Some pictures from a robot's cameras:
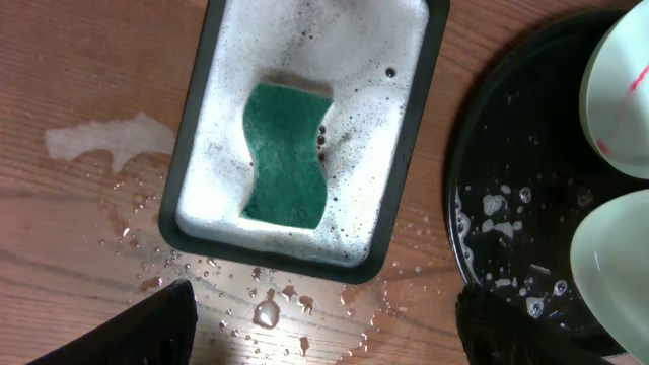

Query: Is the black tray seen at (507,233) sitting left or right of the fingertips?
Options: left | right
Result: right
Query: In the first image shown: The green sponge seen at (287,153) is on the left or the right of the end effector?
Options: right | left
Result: left
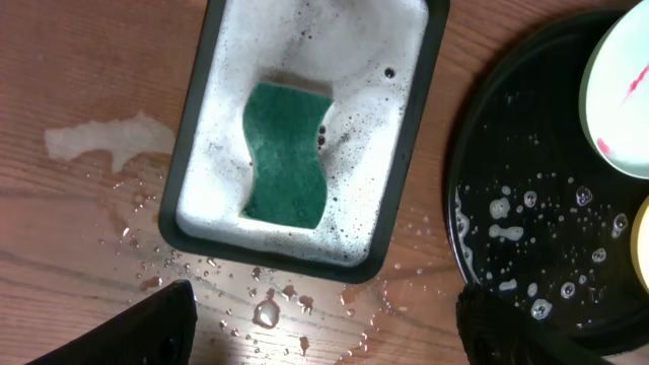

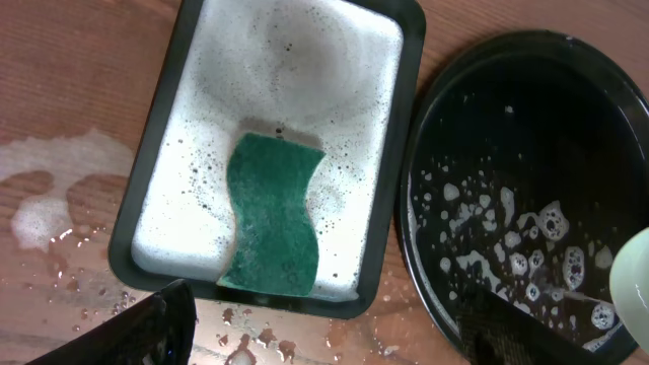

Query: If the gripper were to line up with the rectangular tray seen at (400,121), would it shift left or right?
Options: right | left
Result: right
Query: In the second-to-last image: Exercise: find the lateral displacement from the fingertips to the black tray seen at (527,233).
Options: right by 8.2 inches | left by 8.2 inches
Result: right by 8.2 inches
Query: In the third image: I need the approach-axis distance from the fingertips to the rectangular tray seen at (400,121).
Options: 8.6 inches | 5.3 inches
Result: 8.6 inches
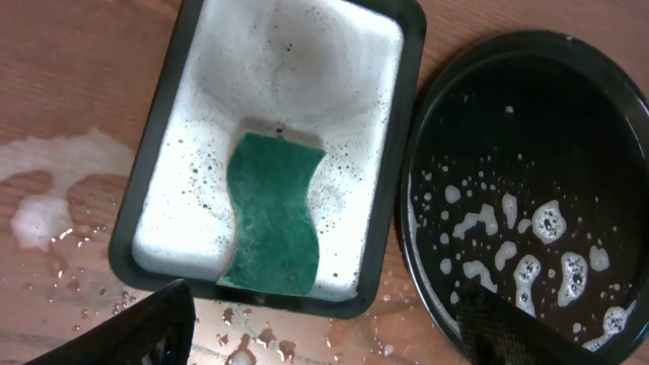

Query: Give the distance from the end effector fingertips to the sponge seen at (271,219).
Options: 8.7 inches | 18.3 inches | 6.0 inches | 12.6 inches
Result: 6.0 inches
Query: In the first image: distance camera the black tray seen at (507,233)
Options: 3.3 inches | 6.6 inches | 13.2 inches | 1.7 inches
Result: 13.2 inches
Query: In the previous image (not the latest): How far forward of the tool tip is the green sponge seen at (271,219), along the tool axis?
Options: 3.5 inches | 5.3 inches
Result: 5.3 inches
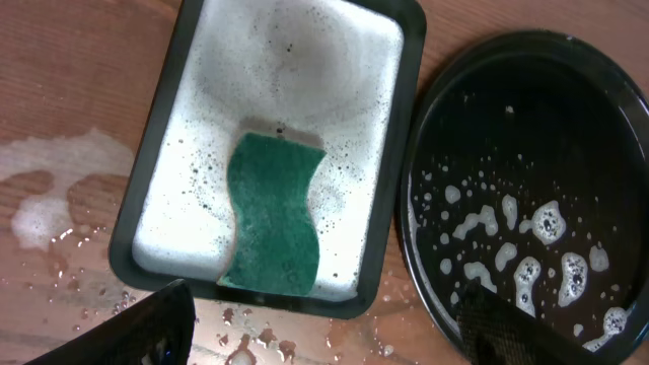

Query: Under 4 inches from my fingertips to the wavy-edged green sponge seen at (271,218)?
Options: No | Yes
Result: No
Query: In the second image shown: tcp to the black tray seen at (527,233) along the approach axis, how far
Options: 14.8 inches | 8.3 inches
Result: 8.3 inches
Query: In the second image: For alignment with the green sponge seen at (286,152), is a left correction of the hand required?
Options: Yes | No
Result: Yes
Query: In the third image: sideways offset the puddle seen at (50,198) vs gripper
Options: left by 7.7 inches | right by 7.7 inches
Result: left by 7.7 inches
